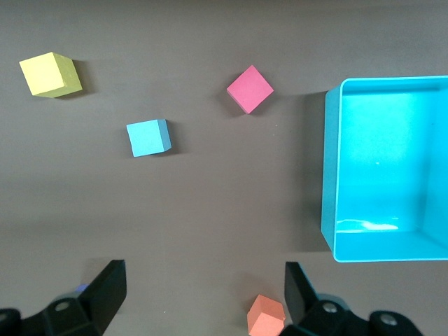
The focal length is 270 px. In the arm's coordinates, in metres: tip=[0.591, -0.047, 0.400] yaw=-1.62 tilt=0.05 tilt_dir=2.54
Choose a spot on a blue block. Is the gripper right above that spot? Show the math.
Blue block: at (148, 136)
Where the gripper would land: (223, 166)
Error right in the picture ≈ -0.130 m
Error up in the picture ≈ 0.069 m
Picture right, in the arm's axes = (cos(yaw), sin(yaw)) = (cos(-1.62), sin(-1.62)) = (-0.049, -0.999)
Picture up, in the arm's axes = (-sin(yaw), cos(yaw)) = (0.999, -0.049)
Move = error right × picture right + error up × picture up = -0.130 × (-0.049, -0.999) + 0.069 × (0.999, -0.049) = (0.075, 0.126) m
Target = tip + move = (0.591, -0.047) + (0.075, 0.126) = (0.666, 0.079) m
Length of the move = √(0.075² + 0.126²) = 0.147 m
Lined up (within 0.02 m)? 0.147 ≥ 0.02, so no
